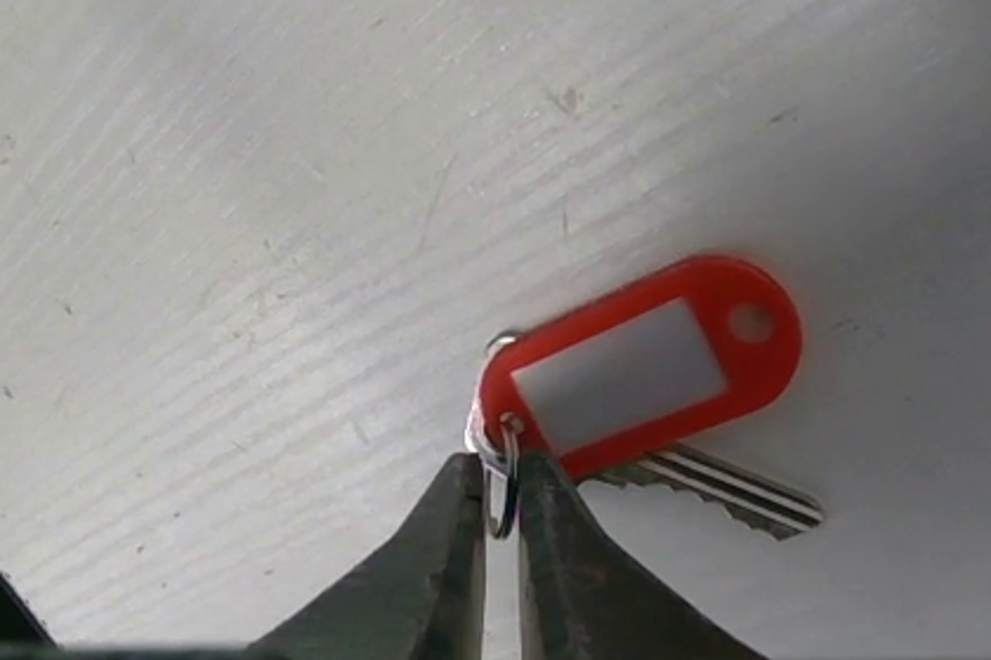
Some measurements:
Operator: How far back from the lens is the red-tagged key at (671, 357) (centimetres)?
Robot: 13.8 centimetres.
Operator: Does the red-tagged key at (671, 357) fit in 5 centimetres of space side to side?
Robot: Yes.
